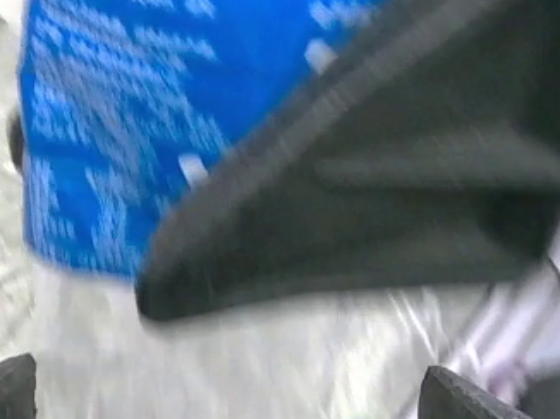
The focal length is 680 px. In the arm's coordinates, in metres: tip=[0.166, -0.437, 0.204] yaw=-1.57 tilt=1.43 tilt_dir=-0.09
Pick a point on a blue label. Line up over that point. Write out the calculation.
Blue label: pixel (162, 52)
Going straight down, the gripper lands at: (227, 377)
Error right in the picture ≈ -0.046 m
Error up in the picture ≈ 0.020 m
Picture right, in the arm's axes = (cos(yaw), sin(yaw)) = (cos(-1.57), sin(-1.57)) = (0.001, -1.000)
Picture up, in the arm's axes = (-sin(yaw), cos(yaw)) = (1.000, 0.001)
Move = error right × picture right + error up × picture up = -0.046 × (0.001, -1.000) + 0.020 × (1.000, 0.001) = (0.020, 0.046) m
Target = tip + move = (0.166, -0.437) + (0.020, 0.046) = (0.186, -0.391) m
Length of the move = √(0.020² + 0.046²) = 0.050 m
Lined up before moving (within 0.02 m)? 0.050 ≥ 0.02, so no
